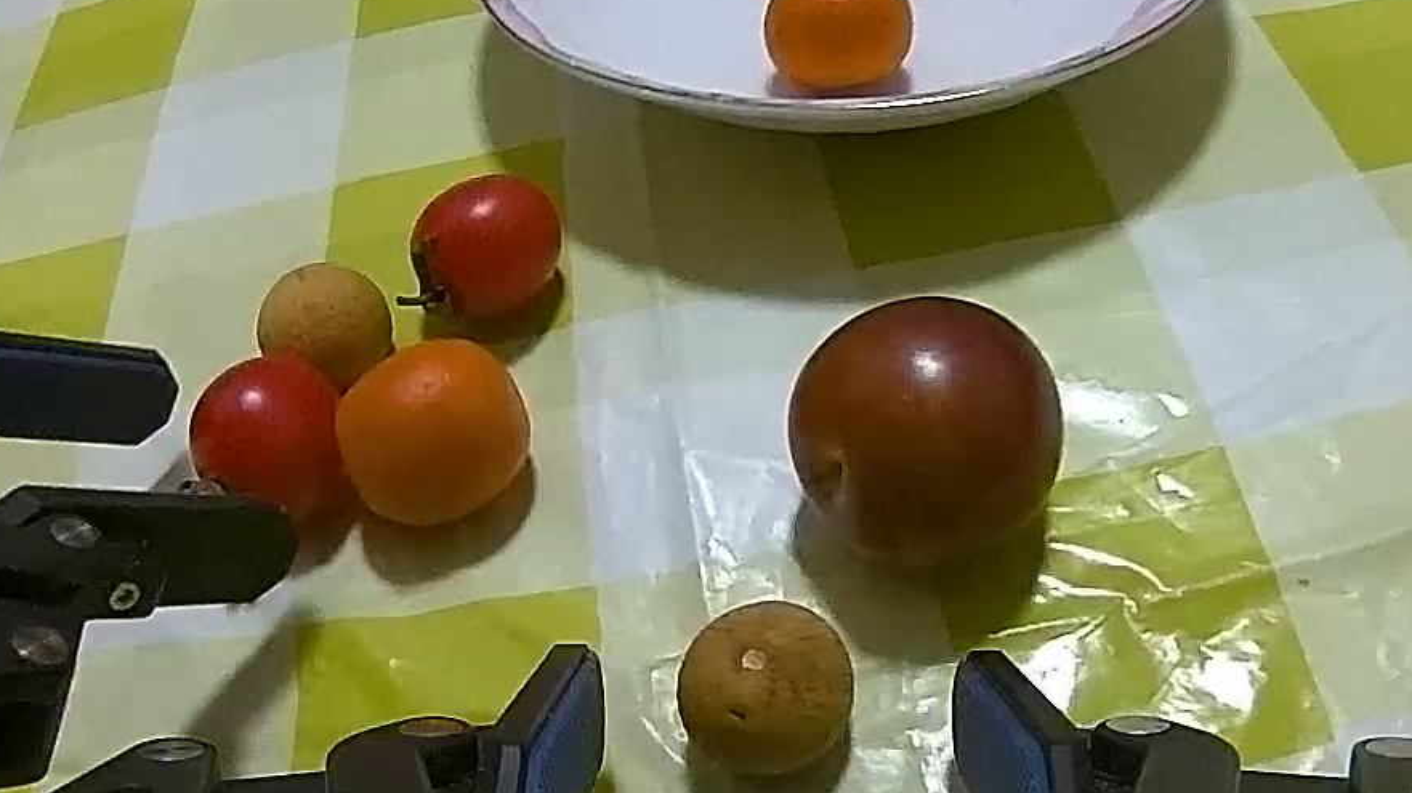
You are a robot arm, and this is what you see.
**Imagine showing someone this image flipped left-to-right; which object would they see farther right, the dark plum at [925, 447] or the orange fruit at [435, 426]? Format: JSON**
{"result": "the orange fruit"}

**If the image were spun half a turn in its own plane, would the orange fruit at [435, 426] lie to the right or left of the dark plum at [925, 447]? Format: JSON**
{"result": "right"}

**If the picture loses rows of pixels from its bottom, does the dark plum at [925, 447] outlast the tan longan at [766, 686]? Format: JSON**
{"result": "yes"}

